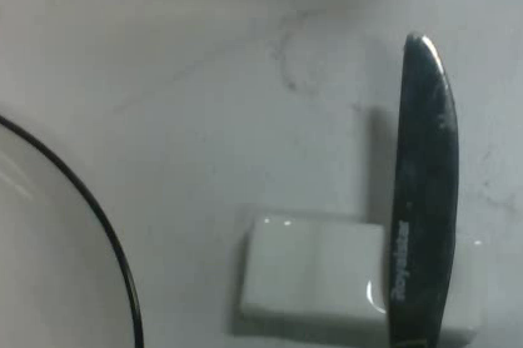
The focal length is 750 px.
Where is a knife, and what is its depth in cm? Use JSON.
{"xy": [424, 188], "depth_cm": 22.0}
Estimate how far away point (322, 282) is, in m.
0.223
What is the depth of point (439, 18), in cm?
25.2
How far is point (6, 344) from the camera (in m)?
0.233
